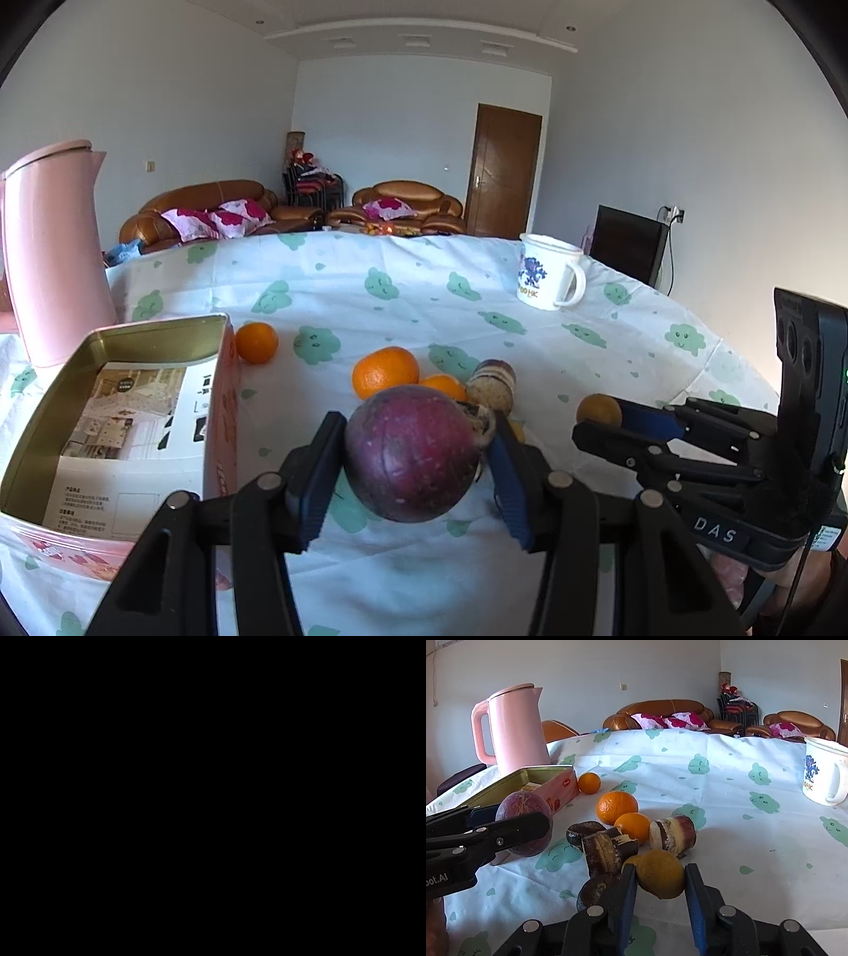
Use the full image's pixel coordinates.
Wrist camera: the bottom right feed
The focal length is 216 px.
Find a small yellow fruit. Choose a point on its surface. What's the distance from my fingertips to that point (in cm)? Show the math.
Where the fingertips would meet: at (660, 873), depth ≈ 12.9 cm
Small yellow fruit: at (661, 872), depth ≈ 10.6 cm
Forward = object depth − fingertip depth = 10.6 − 12.9 = -2.3 cm
Right of the fingertips ≈ 0.0 cm
Down from the fingertips ≈ -0.7 cm
Total distance = √(forward² + right² + down²) = √((-2.3)² + 0.0² + (-0.7)²) = 2.4 cm
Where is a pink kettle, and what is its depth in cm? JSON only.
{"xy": [515, 733], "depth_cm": 37.4}
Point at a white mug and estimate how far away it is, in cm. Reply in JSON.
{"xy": [826, 774], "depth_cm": 25.1}
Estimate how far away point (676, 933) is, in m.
0.13
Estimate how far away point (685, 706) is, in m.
3.21
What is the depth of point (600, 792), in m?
0.34
